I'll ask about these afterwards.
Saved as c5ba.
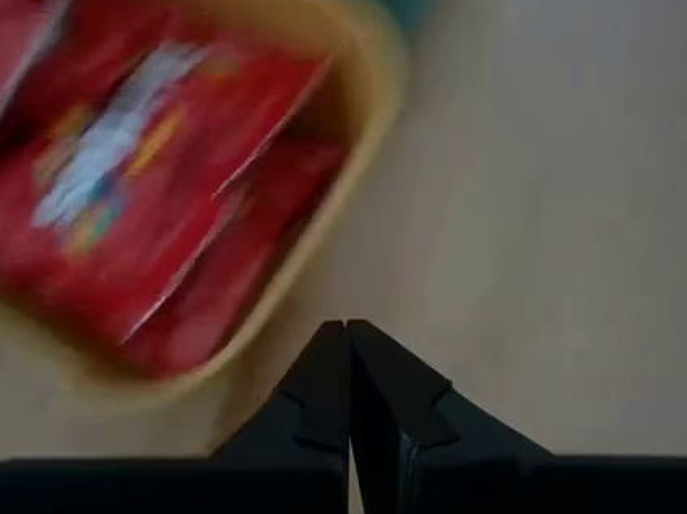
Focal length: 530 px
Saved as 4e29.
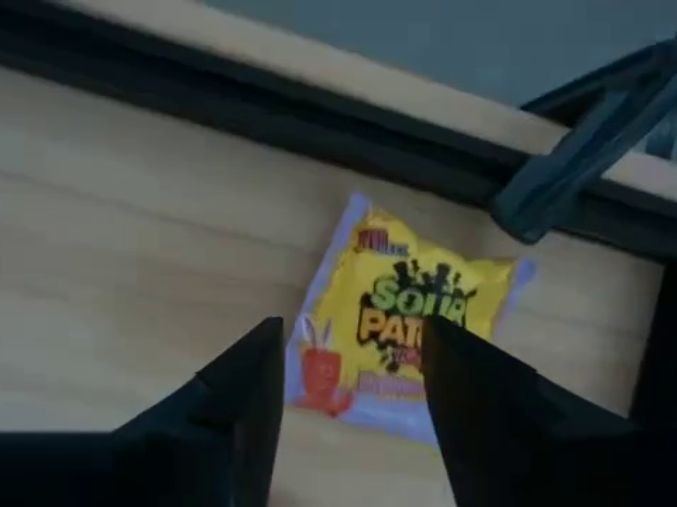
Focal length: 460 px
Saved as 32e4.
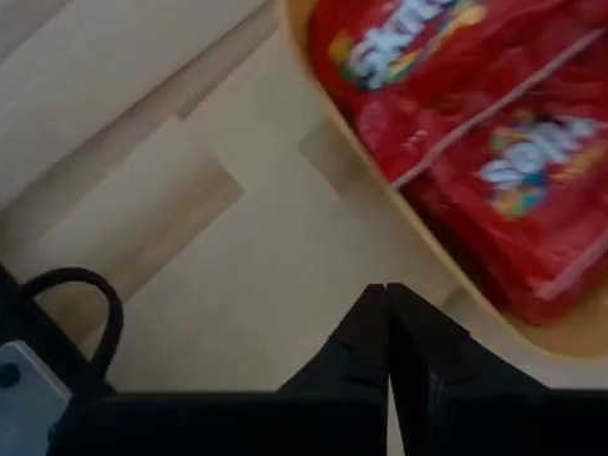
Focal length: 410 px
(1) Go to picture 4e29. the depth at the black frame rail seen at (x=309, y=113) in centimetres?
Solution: 15.2
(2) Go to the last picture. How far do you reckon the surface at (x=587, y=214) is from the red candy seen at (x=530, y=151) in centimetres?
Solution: 2.8
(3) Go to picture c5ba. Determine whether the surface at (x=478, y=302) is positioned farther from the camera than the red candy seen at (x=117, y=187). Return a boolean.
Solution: true
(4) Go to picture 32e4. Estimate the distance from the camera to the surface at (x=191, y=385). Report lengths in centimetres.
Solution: 18.5
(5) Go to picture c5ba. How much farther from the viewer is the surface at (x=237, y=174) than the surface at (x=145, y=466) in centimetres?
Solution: 7.9
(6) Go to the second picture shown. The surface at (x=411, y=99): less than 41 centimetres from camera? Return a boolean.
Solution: true
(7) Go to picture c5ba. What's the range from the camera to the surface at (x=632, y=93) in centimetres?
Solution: 19.8
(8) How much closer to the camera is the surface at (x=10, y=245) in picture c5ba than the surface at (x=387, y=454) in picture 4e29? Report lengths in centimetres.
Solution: 6.9
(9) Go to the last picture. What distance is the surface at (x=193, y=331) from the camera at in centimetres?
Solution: 18.5
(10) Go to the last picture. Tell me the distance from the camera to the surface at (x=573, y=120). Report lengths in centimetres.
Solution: 12.8
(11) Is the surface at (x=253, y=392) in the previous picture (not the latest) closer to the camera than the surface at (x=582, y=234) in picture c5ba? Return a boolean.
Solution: true
